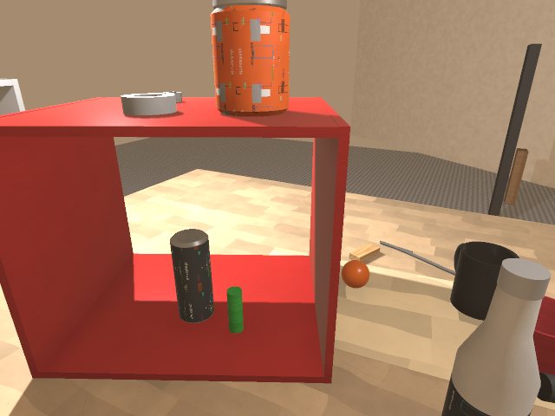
range to the bottle at pixel x=501, y=348: 0.270 m.
estimated depth of the block at pixel x=364, y=252: 0.724 m.
which farther the ball at pixel x=355, y=274 vs the point at x=362, y=260: The point at x=362, y=260.
camera range to the point at x=254, y=88: 0.375 m.
the point at x=60, y=176 distance from lens: 0.491 m.
